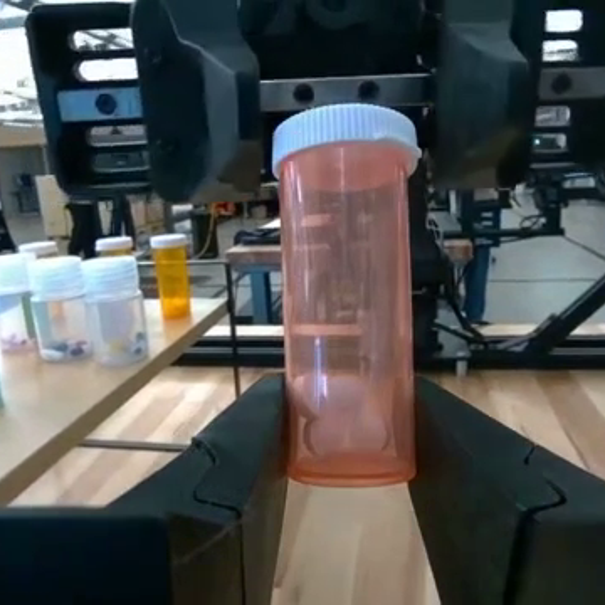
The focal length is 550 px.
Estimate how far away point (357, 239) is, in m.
0.10
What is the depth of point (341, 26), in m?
0.15
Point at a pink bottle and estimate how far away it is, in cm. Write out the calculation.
Location: (347, 303)
Opposite edges: (347, 105), (347, 486)
Span in pixels = 486 - 105 = 381 px
Physical span ≈ 6.7 cm
Distance from the camera = focal length · physical span / span in pixels = 550 · 6.7 / 381 = 9.7 cm
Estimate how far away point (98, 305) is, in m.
0.32
